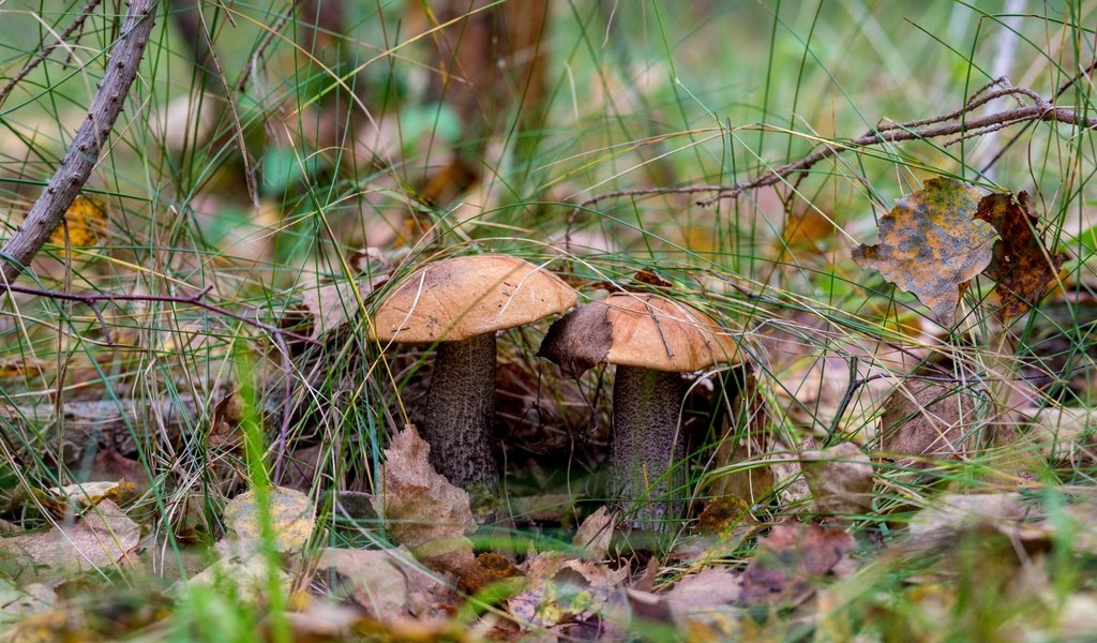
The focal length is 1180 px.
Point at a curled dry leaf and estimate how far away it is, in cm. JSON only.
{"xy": [425, 508], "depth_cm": 44.3}
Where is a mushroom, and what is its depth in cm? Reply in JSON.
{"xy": [466, 347], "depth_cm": 49.9}
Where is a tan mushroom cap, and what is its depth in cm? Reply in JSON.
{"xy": [469, 299], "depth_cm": 45.0}
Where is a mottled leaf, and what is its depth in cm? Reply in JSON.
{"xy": [932, 244], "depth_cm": 46.7}
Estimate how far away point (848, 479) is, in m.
0.40
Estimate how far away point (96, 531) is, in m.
0.43
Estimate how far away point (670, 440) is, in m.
0.50
